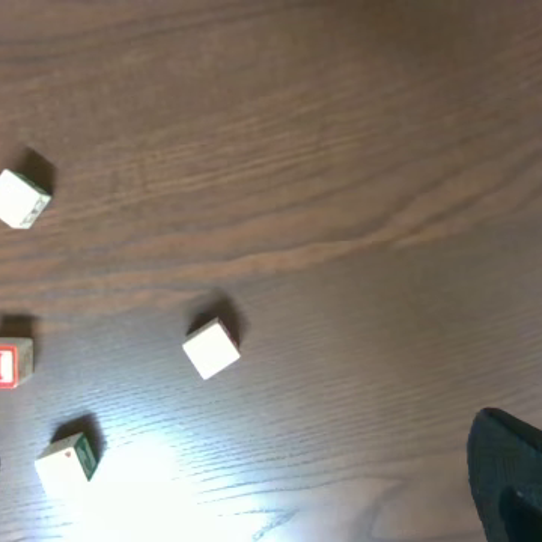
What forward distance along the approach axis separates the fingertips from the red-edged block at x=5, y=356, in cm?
21.3 cm forward.
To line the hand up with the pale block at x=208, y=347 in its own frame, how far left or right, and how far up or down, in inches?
Move 0.5 in to the left and 4.8 in down.
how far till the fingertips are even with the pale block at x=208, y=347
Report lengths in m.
About 0.218 m, forward only.
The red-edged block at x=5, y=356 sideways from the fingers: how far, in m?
Something like 0.154 m to the left.
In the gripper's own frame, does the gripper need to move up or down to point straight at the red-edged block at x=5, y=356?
Move the gripper down.
